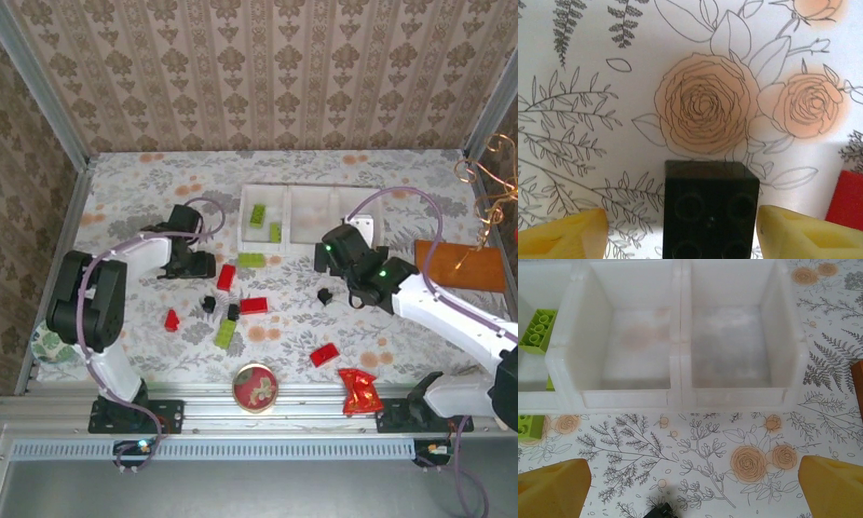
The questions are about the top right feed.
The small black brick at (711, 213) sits 0.02 m from the gripper's fingertips.
